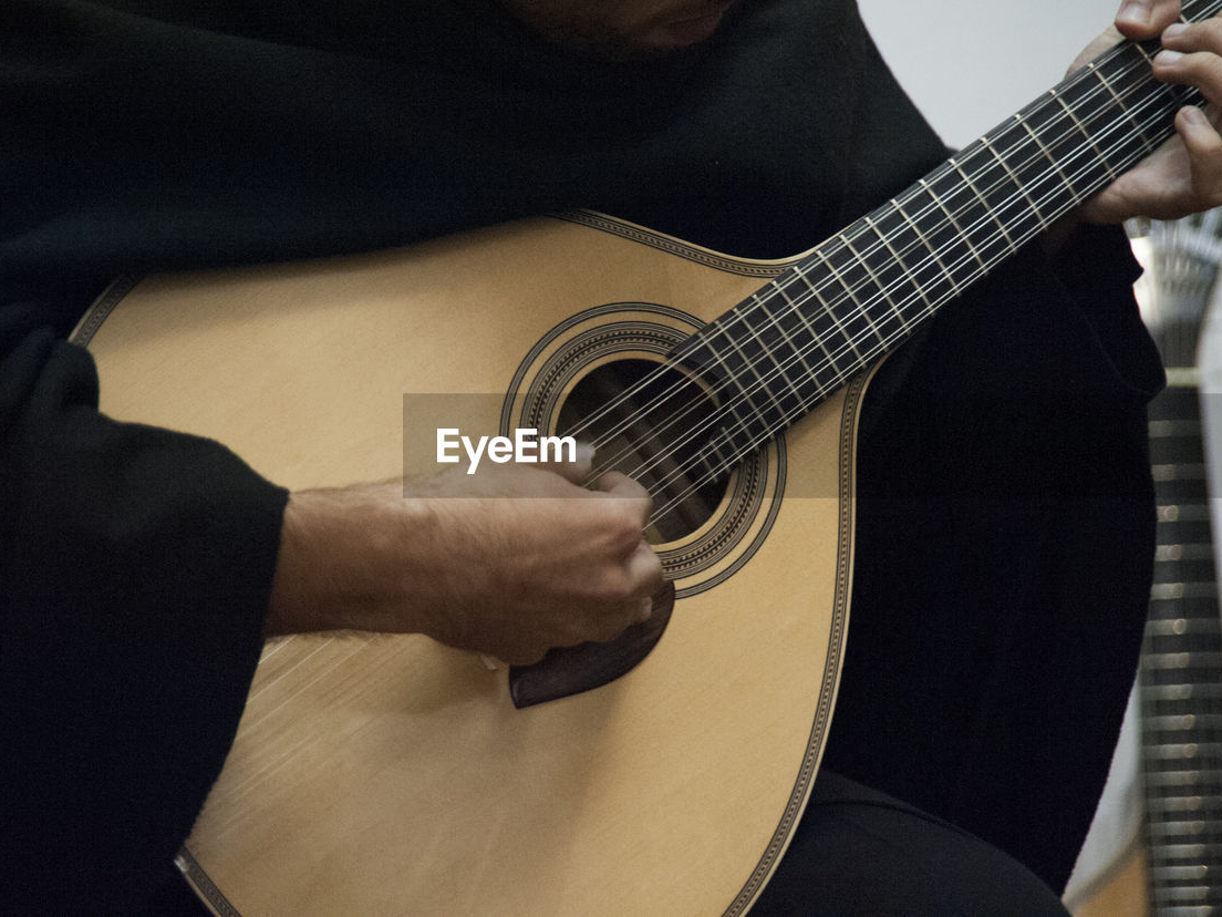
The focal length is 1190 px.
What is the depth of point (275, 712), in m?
0.462
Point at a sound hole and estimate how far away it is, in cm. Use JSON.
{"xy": [651, 439], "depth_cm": 53.5}
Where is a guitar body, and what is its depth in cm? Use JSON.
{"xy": [439, 714], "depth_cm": 47.4}
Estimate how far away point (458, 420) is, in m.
0.496
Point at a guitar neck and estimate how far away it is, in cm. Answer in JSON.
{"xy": [1190, 688], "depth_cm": 77.9}
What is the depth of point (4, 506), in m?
0.420
